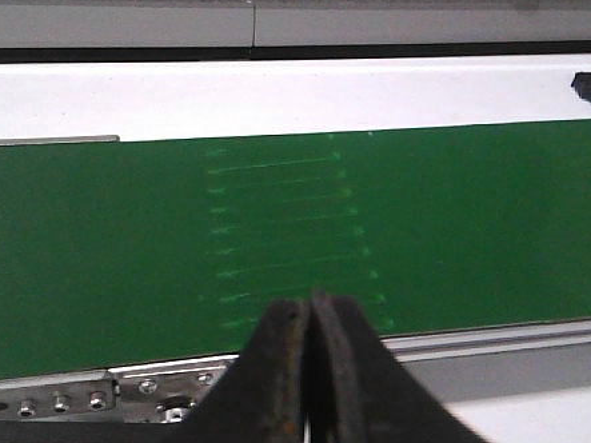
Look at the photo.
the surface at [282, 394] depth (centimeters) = 8.3
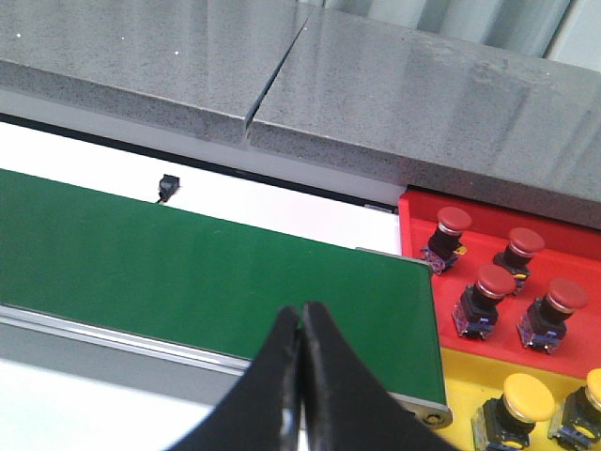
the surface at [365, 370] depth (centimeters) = 8.0
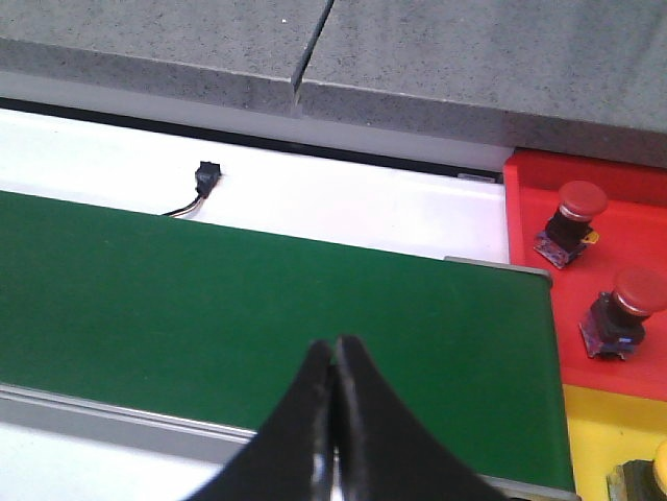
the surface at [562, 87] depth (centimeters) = 49.3
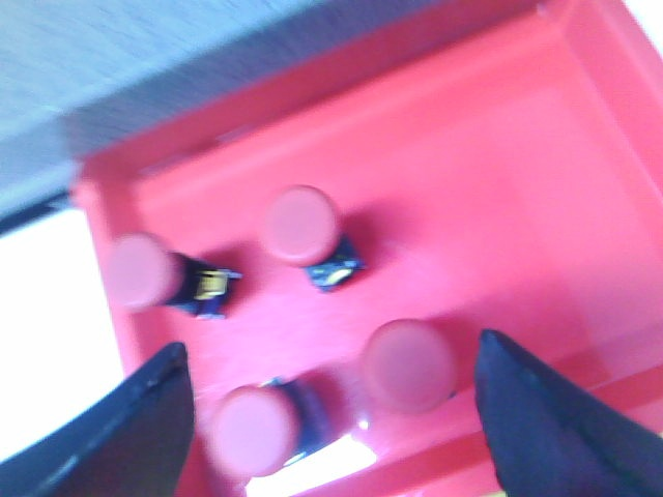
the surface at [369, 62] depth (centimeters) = 30.6
